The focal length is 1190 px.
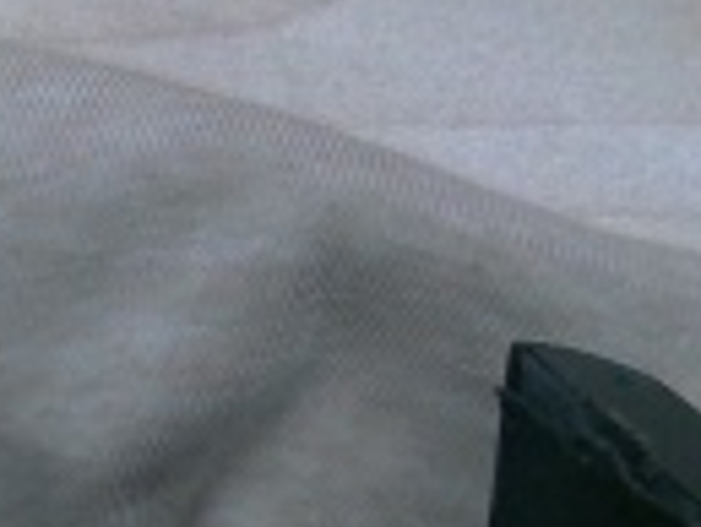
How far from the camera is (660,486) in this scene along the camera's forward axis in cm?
8.3

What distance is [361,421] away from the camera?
127 millimetres

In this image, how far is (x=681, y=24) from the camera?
0.475 ft

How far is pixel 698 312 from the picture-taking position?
139mm

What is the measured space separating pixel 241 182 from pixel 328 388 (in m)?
0.02

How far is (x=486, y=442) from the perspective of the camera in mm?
127

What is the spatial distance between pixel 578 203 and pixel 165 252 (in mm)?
47

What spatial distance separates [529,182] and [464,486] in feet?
0.12

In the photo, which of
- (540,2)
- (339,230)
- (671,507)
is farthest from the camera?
(540,2)

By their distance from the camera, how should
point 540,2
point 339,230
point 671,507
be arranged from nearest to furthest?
point 671,507 < point 339,230 < point 540,2

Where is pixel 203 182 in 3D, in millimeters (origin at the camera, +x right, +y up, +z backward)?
(-16, 9, -125)

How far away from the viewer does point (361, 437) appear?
5.00 inches

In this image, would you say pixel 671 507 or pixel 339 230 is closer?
pixel 671 507

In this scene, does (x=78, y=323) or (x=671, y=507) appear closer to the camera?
(x=671, y=507)

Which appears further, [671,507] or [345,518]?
[345,518]

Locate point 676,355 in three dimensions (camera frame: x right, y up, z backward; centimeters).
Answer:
(3.3, -1.0, -13.2)

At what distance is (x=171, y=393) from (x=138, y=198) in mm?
21

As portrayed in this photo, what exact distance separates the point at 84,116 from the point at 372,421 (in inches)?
1.80

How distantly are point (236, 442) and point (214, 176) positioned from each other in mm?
28

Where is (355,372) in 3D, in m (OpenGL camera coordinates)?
(0.000, -0.012, -0.126)

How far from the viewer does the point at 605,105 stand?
0.14 metres

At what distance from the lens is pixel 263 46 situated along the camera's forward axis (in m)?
0.14

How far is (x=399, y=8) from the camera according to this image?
14.4 cm
